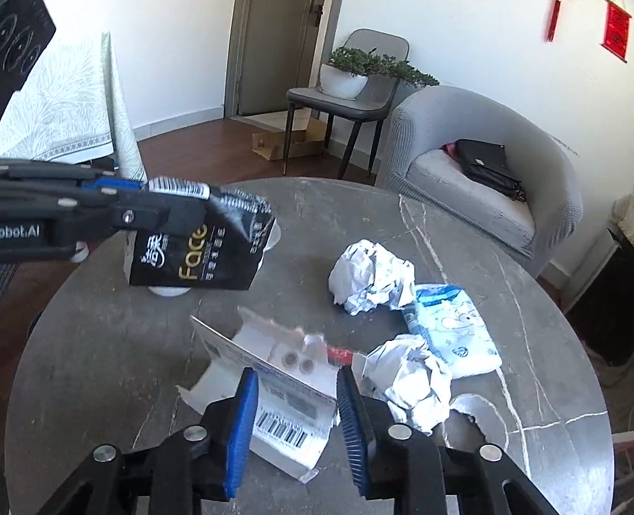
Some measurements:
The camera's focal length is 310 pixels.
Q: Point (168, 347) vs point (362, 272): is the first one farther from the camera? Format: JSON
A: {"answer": false}
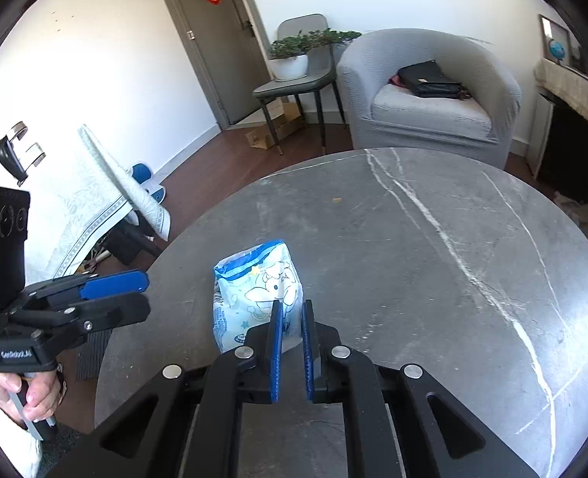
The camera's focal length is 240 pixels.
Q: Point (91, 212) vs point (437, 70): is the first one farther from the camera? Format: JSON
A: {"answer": false}
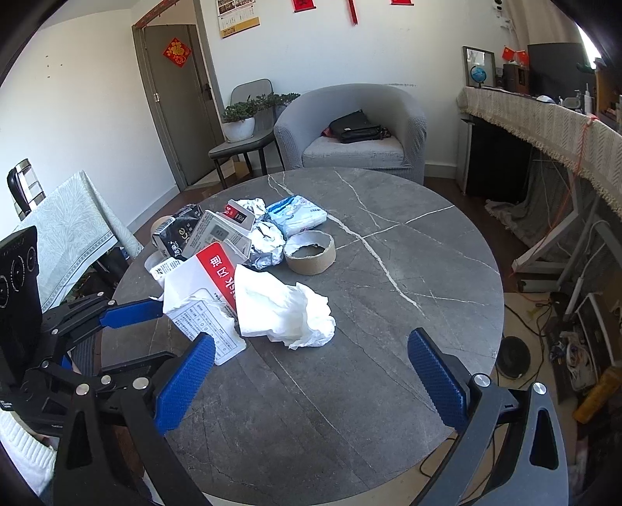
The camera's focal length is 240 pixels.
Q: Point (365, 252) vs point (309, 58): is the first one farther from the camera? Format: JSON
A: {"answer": false}
